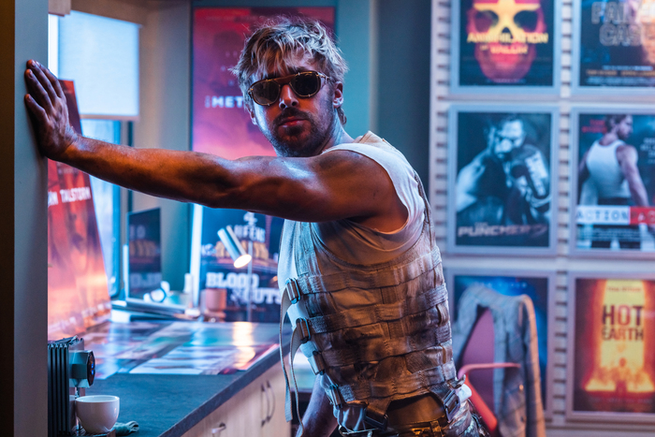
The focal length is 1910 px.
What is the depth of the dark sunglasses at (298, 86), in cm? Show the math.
Endpoints: (248, 94), (330, 78)
True size: about 15.0 cm
Size in pixels = sqrt((330 - 248)^2 + (94 - 78)^2) = 84 px
Distance from the camera = focal length * true size / size in pixels = 1910 * 15.0 / 84 = 341.1 cm
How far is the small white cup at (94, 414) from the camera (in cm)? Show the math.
Endpoints: (76, 414), (118, 414)
True size: about 7.8 cm
Size in pixels = 118 - 76 = 42 px
Distance from the camera = focal length * true size / size in pixels = 1910 * 7.8 / 42 = 354.7 cm
